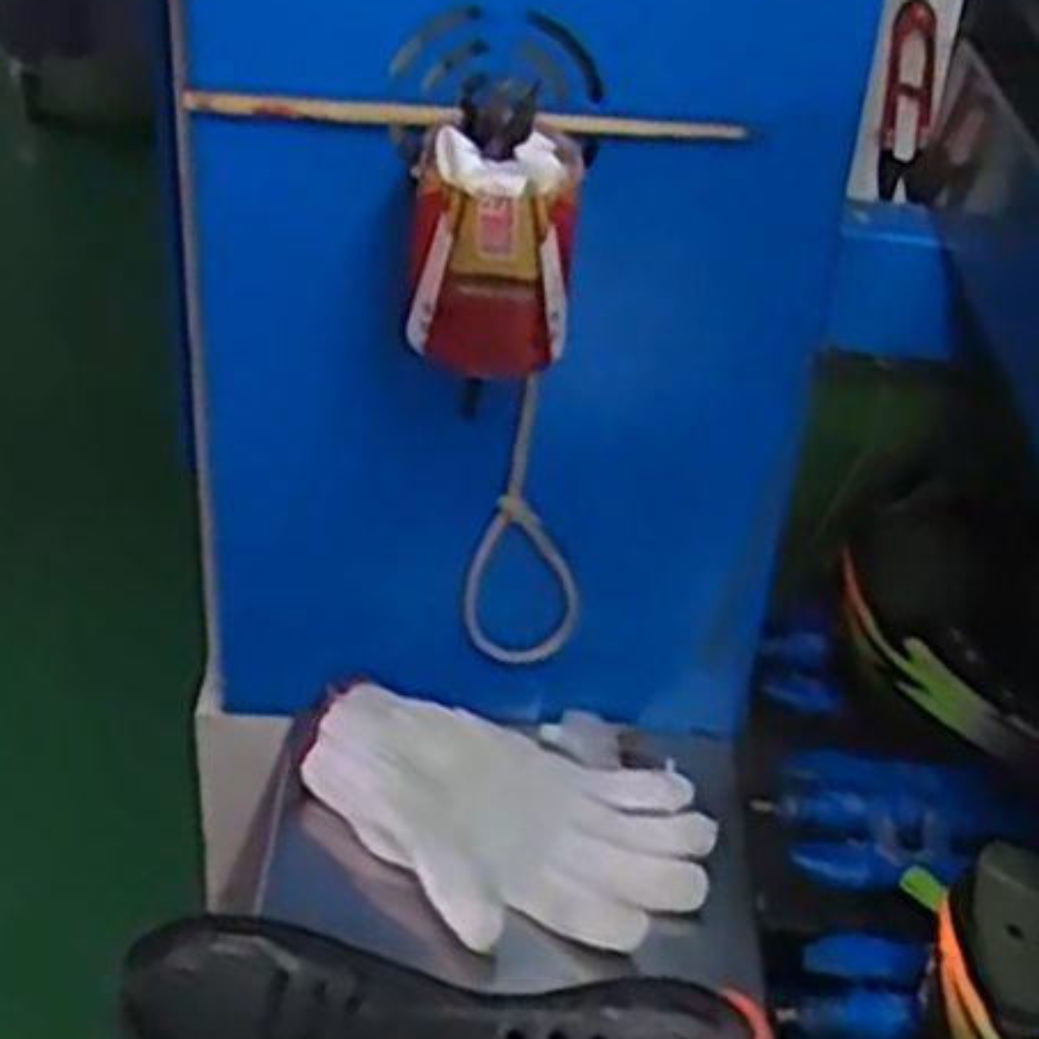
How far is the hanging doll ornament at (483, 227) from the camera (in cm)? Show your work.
Edge pixels: (510, 75), (476, 380)
True size ≈ 12.8 cm
Apparent size = sqrt((510 - 476)^2 + (380 - 75)^2) = 307 px
Focal length ≈ 1600 px
Depth = focal length * true size / apparent size = 1600 * 12.8 / 307 = 66.7 cm
